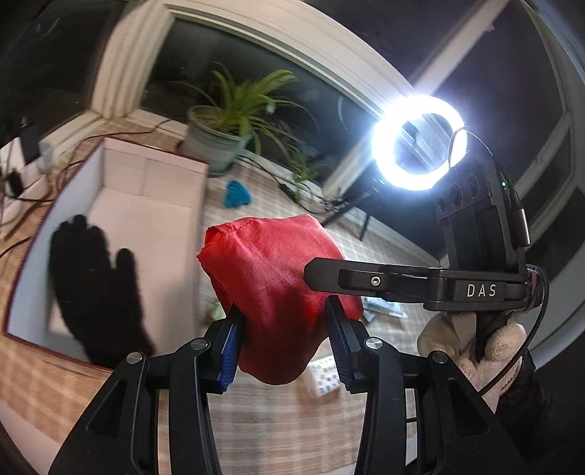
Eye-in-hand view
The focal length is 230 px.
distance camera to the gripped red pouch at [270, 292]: 0.11 metres
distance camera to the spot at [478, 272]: 0.07 metres
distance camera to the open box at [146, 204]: 0.32 metres
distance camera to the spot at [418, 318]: 0.58 metres
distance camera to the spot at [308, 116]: 0.53 metres
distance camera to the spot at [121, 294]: 0.21 metres
